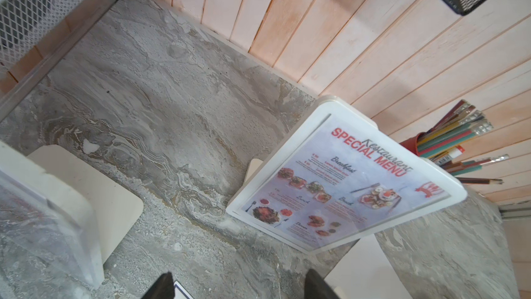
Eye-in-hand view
**need to line the fingers up with the red pencil cup @ (411, 141), which way, left or right?
[A] left [B] right**
[B]

**Q: lateral offset of the white rounded plastic menu holder @ (340, 184) from the end effector's fingertips.
[A] 4 inches left [B] 4 inches right**
[B]

**How far ahead of your fingertips is the white rounded plastic menu holder @ (340, 184), counting only the way the gripper faces?
[A] 5 inches [B] 9 inches**
[A]

**Please tell me the depth of the red pencil cup @ (411, 141) as seen from the camera.
[A] 14 inches [B] 10 inches**
[A]

